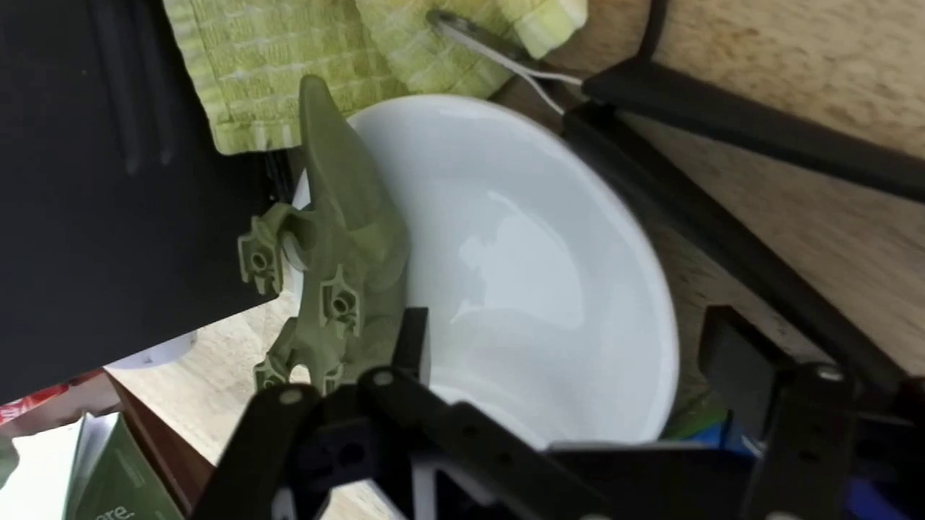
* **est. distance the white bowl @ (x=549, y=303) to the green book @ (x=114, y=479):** 1.041 metres
